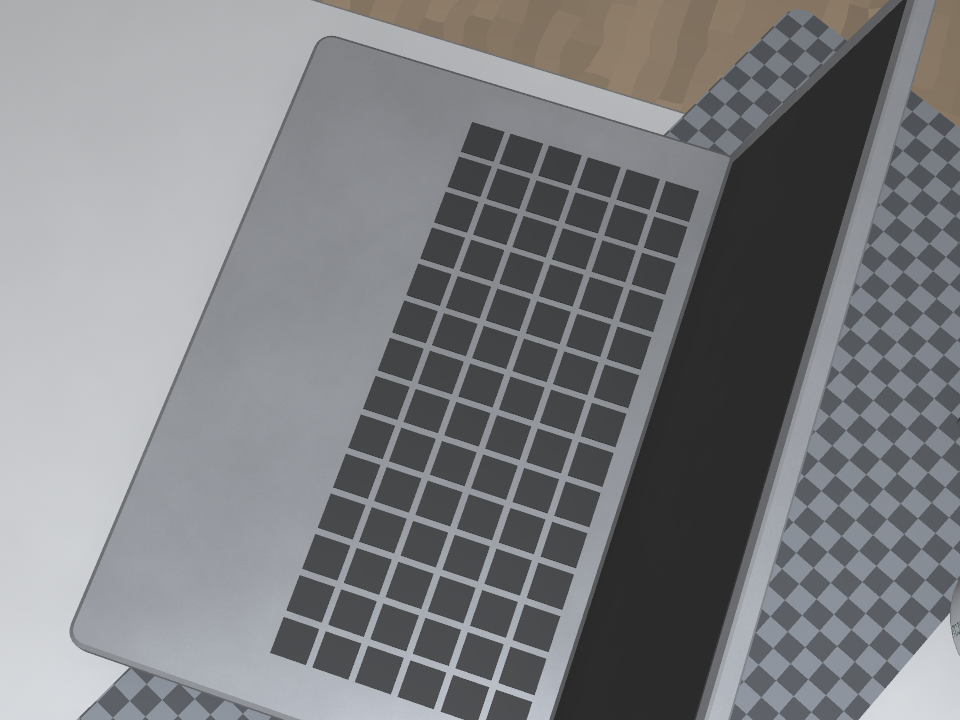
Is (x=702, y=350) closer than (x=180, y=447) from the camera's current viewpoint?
Yes

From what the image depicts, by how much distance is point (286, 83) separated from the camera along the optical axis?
818 millimetres

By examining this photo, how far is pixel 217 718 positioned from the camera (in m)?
0.716

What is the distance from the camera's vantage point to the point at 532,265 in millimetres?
770

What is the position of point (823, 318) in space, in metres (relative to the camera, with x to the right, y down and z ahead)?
(0.115, -0.014, 0.567)

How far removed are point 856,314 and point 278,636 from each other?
29.9 centimetres

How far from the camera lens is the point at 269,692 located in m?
0.707

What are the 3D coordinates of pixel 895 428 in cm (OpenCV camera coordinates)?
(18.6, 3.1, 75.8)

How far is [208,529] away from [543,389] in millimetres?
159

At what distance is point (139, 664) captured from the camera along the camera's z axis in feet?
2.335

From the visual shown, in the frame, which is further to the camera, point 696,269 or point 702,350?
point 696,269

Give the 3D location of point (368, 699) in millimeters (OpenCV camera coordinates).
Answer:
(-47, 142, 706)

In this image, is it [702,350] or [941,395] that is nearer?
[702,350]

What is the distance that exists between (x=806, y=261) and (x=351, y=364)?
23.2 cm

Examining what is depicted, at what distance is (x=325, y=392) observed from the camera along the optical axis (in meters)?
0.751

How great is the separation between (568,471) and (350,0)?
37.35 inches

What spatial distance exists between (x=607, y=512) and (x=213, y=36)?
1.003 feet

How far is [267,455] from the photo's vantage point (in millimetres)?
741

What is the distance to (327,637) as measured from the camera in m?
0.714

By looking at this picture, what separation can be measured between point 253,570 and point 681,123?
0.961 ft

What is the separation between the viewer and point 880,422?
0.759 meters
